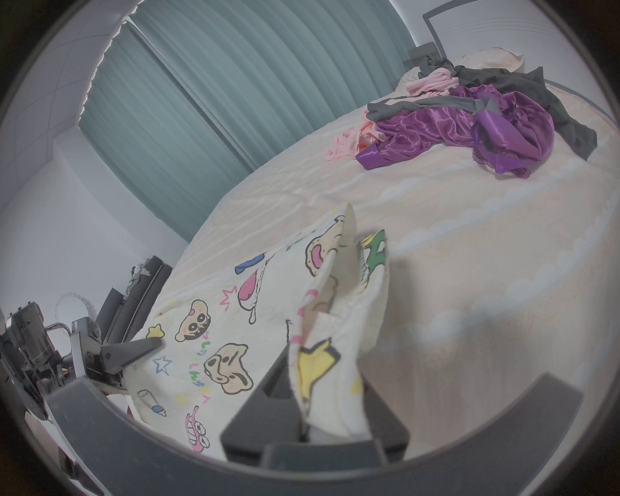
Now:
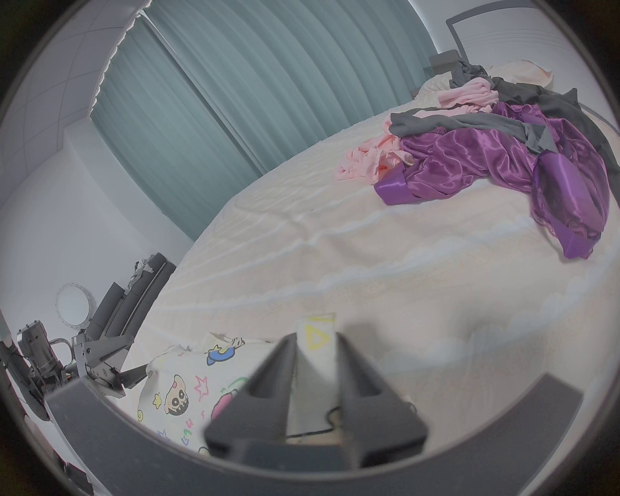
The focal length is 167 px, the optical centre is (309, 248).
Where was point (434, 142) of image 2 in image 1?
[400, 122]
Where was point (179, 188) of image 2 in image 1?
[171, 190]
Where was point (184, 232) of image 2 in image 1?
[178, 234]
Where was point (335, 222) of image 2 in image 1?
[328, 187]
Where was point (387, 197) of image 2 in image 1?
[365, 163]
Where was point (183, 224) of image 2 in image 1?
[176, 226]
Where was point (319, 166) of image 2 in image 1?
[309, 154]
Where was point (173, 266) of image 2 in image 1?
[170, 267]
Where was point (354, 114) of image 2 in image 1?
[338, 108]
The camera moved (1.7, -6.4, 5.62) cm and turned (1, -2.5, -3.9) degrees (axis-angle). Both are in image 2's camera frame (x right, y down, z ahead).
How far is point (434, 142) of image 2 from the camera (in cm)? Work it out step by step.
In image 1: (400, 122)
Lens distortion: too large to triangulate
Depth by eye ≈ 16.2 cm
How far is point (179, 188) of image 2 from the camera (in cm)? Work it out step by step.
In image 1: (171, 190)
Lens distortion: too large to triangulate
Depth by eye ≈ 161.0 cm
